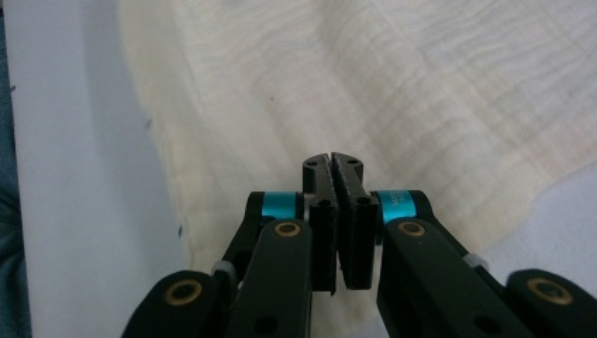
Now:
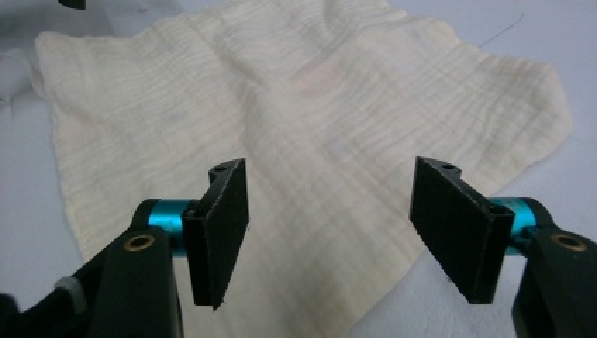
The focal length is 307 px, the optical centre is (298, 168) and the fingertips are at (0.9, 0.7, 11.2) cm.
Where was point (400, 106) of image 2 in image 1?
[521, 15]
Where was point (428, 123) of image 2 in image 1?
[556, 41]
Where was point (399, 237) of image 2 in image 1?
[514, 171]
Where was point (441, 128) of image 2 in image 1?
[572, 50]
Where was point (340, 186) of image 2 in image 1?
[438, 100]
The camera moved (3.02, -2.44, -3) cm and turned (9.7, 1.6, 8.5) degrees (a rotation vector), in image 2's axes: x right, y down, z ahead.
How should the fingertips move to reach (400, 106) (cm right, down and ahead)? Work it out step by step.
Match in image 1: (521, 15)
Lens distortion: small
Without the rotation = (521, 15) rotated by (-9.7, -1.6, -8.5) degrees = (474, 50)
Shift in x = 474 - 400 = 74 px
Pixels from centre = 474 - 298 = 176 px
Depth = (focal length * move right - pixels from centre * move ahead) / shift = (307 * 3.02 - 176 * (-3)) / 74 = (927.14 - (-528)) / 74 = 1455.14 / 74 = 19.7 cm
Right of the camera = (x - centre x) * depth / focal length = (400 - 298) * 19.7 / 307 = 6.5 cm
Down from the camera = (y - centre y) * depth / focal length = (106 - 168) * 19.7 / 307 = -4.0 cm
Offset = (right, down, depth) - fingertips = (6.5, -4.0, 19.7) - (0.9, 0.7, 11.2) = (5.6, -4.7, 8.5) cm
Would closing now pinch that exact spot? no
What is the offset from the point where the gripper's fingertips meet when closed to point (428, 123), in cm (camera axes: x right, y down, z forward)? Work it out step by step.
Match in image 1: (556, 41)
Lens distortion: small
Without the rotation = (556, 41) rotated by (-9.7, -1.6, -8.5) degrees = (511, 68)
Shift in x = 511 - 428 = 83 px
Pixels from centre = 511 - 298 = 213 px
Depth = (focal length * move right - pixels from centre * move ahead) / shift = (307 * 3.02 - 213 * (-3)) / 83 = (927.14 - (-639)) / 83 = 1566.14 / 83 = 18.9 cm
Right of the camera = (x - centre x) * depth / focal length = (428 - 298) * 18.9 / 307 = 8.0 cm
Down from the camera = (y - centre y) * depth / focal length = (123 - 168) * 18.9 / 307 = -2.8 cm
Offset = (right, down, depth) - fingertips = (8.0, -2.8, 18.9) - (0.9, 0.7, 11.2) = (7.1, -3.5, 7.7) cm
Would closing now pinch that exact spot? no
